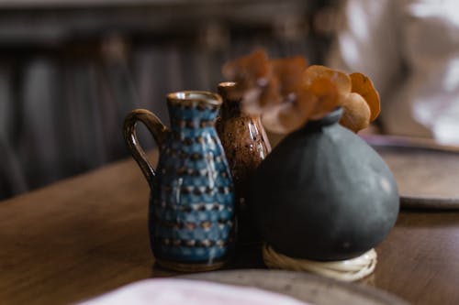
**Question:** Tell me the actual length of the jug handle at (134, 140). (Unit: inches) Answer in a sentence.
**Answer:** Measured end to end, the jug handle at (134, 140) is approximately 2.5 in.

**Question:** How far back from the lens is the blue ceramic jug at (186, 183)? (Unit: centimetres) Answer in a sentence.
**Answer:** Along the camera's viewing axis, the blue ceramic jug at (186, 183) is 77.0 cm out.

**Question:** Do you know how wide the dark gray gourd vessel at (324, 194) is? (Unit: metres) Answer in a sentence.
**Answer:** Side to side, the width of the dark gray gourd vessel at (324, 194) is about 0.112 m.

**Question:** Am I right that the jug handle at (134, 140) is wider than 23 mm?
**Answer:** yep

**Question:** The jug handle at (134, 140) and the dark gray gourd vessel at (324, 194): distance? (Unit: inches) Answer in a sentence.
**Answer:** The distance of the jug handle at (134, 140) from the dark gray gourd vessel at (324, 194) is about 7.4 in.

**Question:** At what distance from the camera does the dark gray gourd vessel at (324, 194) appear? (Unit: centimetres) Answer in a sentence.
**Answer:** The depth of the dark gray gourd vessel at (324, 194) is 74.1 cm.

